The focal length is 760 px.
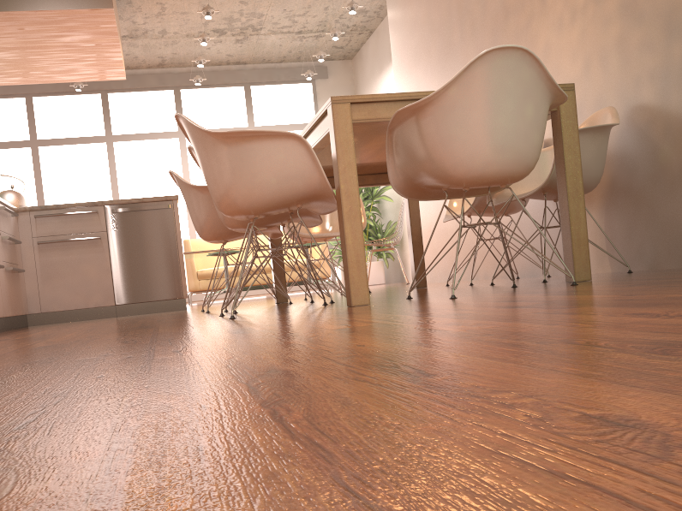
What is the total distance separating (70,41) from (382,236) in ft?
14.8

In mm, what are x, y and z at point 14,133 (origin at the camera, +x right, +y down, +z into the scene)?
(-4520, -1683, 10483)

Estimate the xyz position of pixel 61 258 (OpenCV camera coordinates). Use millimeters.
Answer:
(-2122, 26, 5675)

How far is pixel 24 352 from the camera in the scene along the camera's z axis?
1998 millimetres

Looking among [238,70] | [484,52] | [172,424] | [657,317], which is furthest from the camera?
[238,70]

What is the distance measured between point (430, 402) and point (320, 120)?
2702mm

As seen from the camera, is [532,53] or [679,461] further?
[532,53]

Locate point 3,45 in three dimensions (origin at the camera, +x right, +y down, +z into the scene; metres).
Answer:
(-3.16, -1.96, 7.15)

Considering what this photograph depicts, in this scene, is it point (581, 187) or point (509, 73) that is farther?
point (581, 187)

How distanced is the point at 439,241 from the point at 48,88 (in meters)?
6.61

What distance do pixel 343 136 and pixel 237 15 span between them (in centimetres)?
690

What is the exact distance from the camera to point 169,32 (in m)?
9.60

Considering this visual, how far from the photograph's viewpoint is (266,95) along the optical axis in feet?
37.1

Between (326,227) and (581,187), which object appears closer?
(581,187)

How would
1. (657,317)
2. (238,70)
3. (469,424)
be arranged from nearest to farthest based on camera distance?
(469,424), (657,317), (238,70)

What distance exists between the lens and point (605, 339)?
0.94m

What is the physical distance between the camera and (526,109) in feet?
9.24

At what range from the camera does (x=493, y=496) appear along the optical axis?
341 millimetres

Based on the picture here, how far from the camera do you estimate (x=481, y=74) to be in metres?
2.74

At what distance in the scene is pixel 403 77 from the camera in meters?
7.31

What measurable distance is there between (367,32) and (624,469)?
10.6 m

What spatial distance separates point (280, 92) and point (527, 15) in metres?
6.80

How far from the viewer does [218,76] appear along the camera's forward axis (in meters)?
11.1
